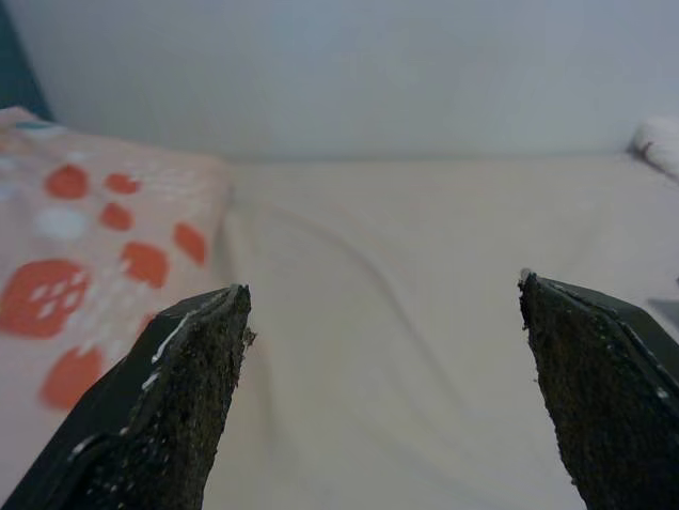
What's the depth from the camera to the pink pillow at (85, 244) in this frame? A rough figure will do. 46 centimetres
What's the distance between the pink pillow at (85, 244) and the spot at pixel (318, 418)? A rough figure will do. 30 centimetres
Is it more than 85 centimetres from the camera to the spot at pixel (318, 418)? no
